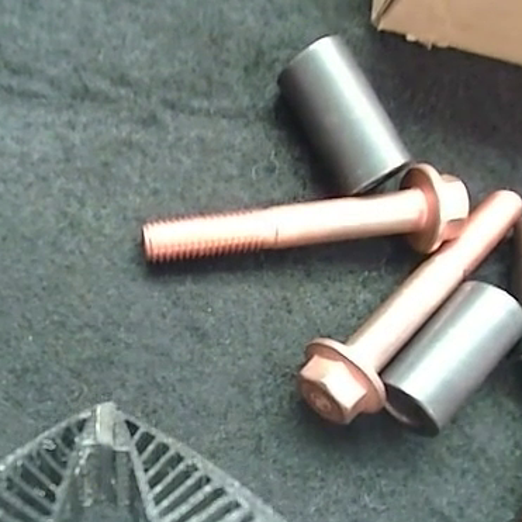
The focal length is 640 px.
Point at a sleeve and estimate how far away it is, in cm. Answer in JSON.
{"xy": [342, 96], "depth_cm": 14.8}
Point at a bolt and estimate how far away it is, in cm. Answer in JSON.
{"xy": [293, 227], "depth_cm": 14.7}
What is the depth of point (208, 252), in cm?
14.6
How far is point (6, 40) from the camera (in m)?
0.15
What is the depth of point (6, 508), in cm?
9.8
